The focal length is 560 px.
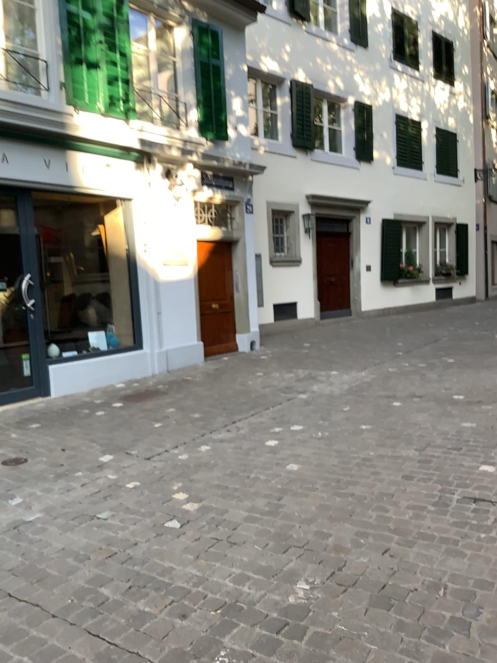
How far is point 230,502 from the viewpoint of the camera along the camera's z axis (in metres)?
3.27

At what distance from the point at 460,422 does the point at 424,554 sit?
7.21ft

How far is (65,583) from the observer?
2494mm

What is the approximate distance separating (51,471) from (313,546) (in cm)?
225

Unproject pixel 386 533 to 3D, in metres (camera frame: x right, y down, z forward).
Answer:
(0.68, 1.03, 2.73)

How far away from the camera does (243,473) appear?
3.77 m

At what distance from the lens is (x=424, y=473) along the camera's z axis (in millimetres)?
3477

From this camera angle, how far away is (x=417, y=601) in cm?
215

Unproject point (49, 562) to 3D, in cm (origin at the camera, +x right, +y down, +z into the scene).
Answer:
(-96, 115, 270)

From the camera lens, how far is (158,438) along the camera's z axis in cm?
486

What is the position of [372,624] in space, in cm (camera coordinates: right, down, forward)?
(46, 110, 203)

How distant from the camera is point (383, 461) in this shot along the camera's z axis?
3.78 metres

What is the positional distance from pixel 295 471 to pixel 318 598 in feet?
4.96

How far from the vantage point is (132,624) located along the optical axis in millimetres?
2162

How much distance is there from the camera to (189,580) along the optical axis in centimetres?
243
